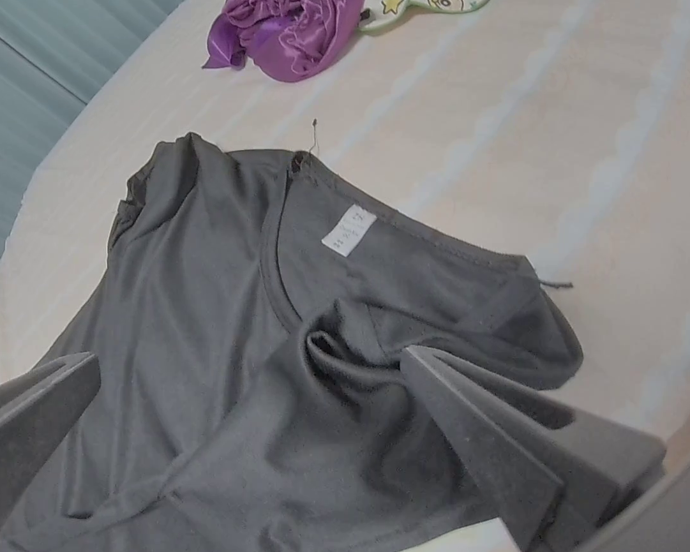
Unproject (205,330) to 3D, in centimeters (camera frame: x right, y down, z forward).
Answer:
(-9.4, 4.1, 21.9)

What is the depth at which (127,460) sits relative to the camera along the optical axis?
19.8cm

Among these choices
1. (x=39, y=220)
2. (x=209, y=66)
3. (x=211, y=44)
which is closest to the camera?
(x=211, y=44)

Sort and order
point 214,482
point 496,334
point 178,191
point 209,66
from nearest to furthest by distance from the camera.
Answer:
point 496,334 < point 214,482 < point 178,191 < point 209,66

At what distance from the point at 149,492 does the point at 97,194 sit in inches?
17.90

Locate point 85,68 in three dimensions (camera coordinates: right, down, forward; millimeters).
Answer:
(-1125, -899, 965)

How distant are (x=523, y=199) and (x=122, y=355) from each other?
306 millimetres

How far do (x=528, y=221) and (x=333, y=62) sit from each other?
22.6 cm

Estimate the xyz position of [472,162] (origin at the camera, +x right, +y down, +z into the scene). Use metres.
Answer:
(0.077, -0.062, 0.188)

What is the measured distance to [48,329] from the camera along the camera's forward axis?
1.086 feet

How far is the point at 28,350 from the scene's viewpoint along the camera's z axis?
0.337m

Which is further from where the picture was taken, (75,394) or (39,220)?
(39,220)

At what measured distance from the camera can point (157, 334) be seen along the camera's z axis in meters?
0.234

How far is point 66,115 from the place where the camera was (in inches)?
41.49

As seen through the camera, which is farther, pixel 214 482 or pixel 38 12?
pixel 38 12

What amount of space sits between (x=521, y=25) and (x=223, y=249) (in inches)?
11.17

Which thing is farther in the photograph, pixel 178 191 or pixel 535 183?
pixel 178 191

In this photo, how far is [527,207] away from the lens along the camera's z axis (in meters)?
0.166

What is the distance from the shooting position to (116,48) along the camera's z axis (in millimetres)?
988

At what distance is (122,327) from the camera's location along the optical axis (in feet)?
0.833

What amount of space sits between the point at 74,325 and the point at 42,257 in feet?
1.014

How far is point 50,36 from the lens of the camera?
30.59 inches

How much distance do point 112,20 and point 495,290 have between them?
1.670 meters
